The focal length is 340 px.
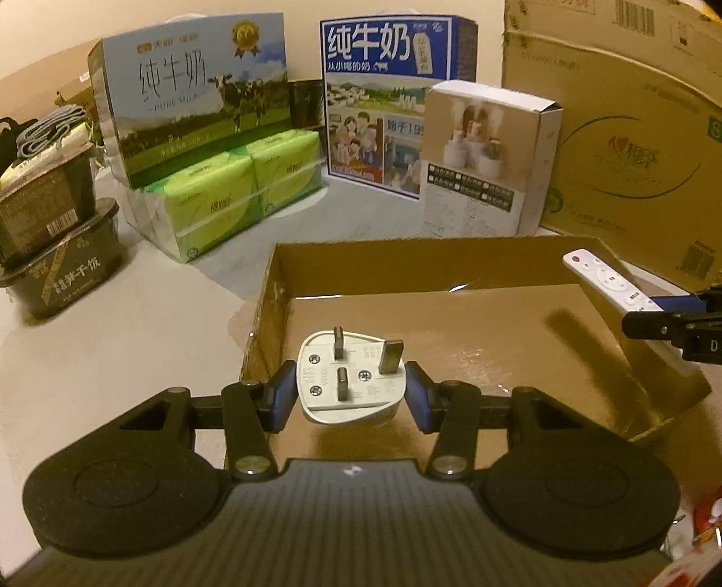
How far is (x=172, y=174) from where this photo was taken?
1.204 ft

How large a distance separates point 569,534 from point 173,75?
18.69 inches

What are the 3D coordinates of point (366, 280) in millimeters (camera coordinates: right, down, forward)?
(13, -6, 311)

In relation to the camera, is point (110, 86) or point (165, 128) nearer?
point (110, 86)

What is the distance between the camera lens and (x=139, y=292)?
1.111 feet

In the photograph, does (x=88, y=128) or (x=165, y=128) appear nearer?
(x=165, y=128)

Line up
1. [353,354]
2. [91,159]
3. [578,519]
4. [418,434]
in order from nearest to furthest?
[578,519] < [353,354] < [418,434] < [91,159]

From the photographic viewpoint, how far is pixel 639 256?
0.35 m

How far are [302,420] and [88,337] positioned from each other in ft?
0.86

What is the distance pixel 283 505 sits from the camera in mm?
49

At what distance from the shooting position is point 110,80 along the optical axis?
0.25 meters

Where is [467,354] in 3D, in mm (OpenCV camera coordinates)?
(96, 57, 265)

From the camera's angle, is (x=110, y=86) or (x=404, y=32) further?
(x=404, y=32)

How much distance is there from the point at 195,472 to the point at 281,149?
444mm

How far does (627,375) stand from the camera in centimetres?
22.6

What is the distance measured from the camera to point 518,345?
0.27 metres

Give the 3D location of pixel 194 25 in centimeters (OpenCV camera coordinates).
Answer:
(-19.6, -32.3, 28.9)

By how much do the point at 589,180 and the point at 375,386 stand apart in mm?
419

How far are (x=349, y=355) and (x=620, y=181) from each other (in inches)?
16.89

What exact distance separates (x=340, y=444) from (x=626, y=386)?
0.838 ft

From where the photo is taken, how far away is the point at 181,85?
321mm

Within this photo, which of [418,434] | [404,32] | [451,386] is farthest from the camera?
[404,32]

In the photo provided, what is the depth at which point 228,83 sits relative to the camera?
37.1 cm
